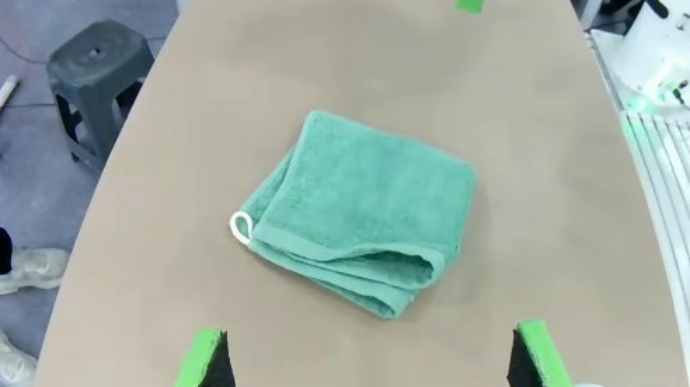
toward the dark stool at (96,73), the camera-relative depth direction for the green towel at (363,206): farther
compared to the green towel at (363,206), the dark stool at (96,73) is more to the left in this shot.
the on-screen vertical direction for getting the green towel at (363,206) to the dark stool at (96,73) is up
